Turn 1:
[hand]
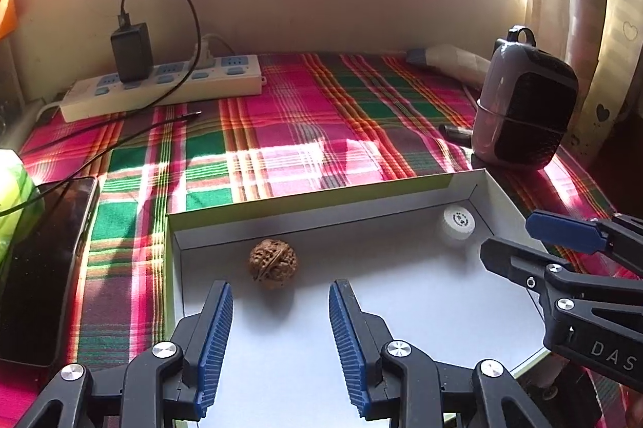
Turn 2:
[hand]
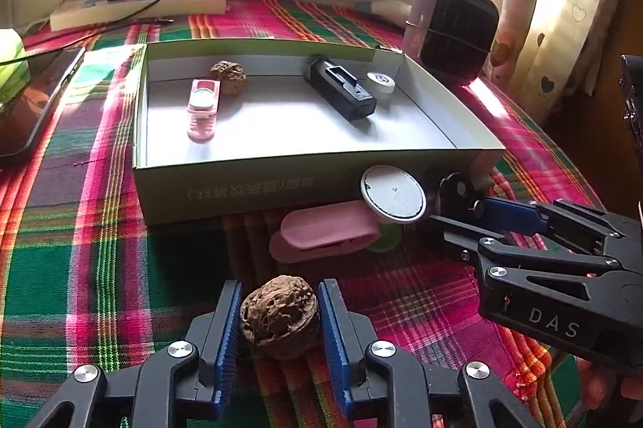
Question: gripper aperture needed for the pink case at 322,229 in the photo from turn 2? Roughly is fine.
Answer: It's about 2 centimeters across.

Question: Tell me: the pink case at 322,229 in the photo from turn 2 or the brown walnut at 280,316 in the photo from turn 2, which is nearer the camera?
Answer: The brown walnut, it seems.

